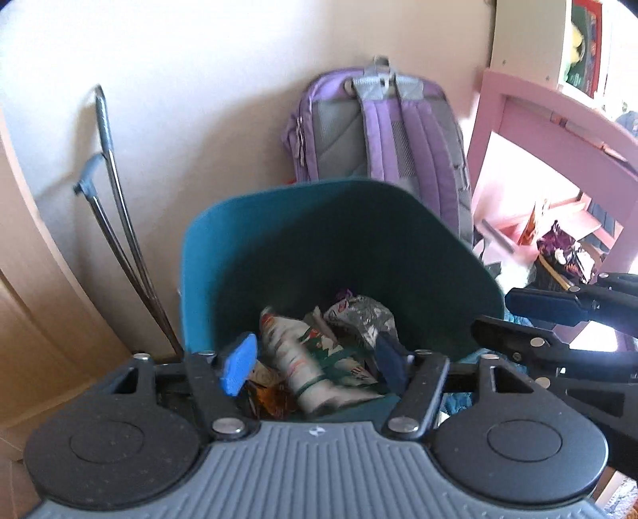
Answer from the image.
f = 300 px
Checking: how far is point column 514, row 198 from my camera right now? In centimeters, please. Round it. around 89 centimeters
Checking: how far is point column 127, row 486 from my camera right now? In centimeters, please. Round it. around 3 centimeters
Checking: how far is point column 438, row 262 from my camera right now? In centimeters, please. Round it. around 26 centimeters
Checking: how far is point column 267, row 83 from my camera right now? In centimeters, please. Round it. around 43 centimeters
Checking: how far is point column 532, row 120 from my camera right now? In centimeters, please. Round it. around 45 centimeters
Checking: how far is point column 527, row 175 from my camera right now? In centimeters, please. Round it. around 83 centimeters
